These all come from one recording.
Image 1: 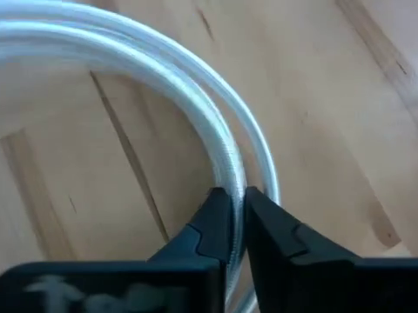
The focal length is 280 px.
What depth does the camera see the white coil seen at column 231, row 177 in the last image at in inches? 4.2 inches
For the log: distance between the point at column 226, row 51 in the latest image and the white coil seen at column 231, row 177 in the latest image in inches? 2.2 inches
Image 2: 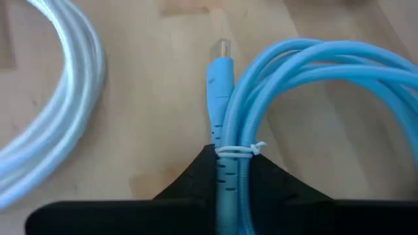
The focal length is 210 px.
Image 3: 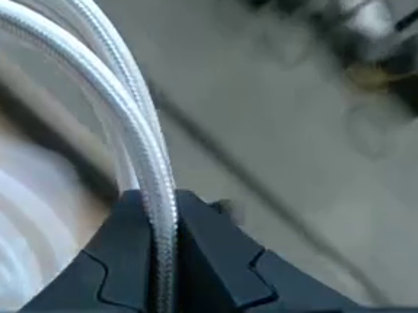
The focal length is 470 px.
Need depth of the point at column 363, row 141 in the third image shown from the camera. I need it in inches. 103.7 inches
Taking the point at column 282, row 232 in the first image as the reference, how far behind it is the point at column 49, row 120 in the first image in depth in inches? 1.7 inches
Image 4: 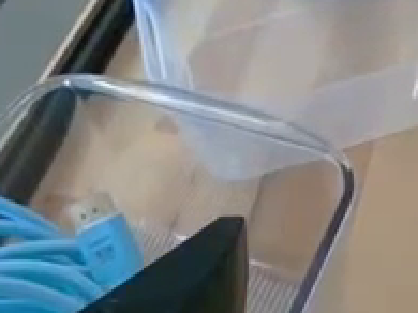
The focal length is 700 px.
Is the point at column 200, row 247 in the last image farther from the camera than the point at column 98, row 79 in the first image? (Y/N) N
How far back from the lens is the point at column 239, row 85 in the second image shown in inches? 4.0 inches
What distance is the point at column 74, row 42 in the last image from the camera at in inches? 18.1 inches
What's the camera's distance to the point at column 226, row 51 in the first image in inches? 4.9 inches
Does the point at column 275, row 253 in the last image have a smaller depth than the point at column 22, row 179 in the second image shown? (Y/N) N
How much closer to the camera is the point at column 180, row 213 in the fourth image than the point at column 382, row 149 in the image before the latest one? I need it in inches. 92.1 inches
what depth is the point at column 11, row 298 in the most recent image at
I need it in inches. 9.7 inches
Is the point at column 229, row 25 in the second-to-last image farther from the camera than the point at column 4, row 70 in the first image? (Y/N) Y
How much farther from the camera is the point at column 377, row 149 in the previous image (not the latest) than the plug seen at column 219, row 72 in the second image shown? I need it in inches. 101.9 inches
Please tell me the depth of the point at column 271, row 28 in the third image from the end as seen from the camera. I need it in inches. 6.2 inches
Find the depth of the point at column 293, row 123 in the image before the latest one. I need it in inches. 91.2 inches
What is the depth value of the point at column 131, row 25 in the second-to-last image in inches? 74.8 inches
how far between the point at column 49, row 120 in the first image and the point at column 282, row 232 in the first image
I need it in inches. 3.9 inches
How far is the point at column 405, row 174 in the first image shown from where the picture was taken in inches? 4.7 inches
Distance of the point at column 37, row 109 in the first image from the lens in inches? 4.5 inches
